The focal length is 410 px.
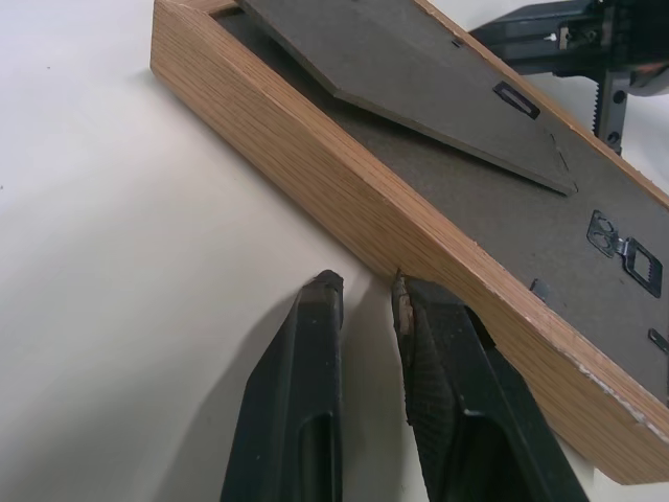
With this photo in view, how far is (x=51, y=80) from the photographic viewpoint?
114 mm

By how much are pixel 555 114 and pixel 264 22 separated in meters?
0.14

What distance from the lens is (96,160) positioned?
0.11 m

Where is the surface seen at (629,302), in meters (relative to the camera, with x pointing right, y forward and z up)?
(0.091, 0.125, -0.015)

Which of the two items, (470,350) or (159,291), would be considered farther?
(159,291)

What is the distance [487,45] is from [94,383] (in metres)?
0.22

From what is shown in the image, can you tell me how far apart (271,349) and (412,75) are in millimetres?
98

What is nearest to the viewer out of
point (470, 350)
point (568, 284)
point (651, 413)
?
point (470, 350)

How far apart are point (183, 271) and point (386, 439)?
0.06m

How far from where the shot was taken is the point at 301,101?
0.10 m

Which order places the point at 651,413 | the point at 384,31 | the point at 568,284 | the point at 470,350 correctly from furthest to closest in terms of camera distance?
the point at 384,31 → the point at 568,284 → the point at 651,413 → the point at 470,350

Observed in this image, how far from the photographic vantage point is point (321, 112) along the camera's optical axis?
10.5cm

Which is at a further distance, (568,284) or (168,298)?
(568,284)

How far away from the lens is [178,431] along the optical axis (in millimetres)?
80

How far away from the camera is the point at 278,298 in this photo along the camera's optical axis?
0.339 feet

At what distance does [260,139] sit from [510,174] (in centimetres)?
8.4

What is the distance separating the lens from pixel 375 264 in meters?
0.11

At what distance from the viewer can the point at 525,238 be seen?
12.0 centimetres

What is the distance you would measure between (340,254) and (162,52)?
0.07 meters

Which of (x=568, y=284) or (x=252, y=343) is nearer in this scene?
(x=252, y=343)

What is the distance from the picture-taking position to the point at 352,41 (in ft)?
0.40

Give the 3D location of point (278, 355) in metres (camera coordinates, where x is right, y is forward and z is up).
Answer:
(-0.010, 0.074, -0.018)

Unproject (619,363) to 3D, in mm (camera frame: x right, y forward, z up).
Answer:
(73, 104, -28)
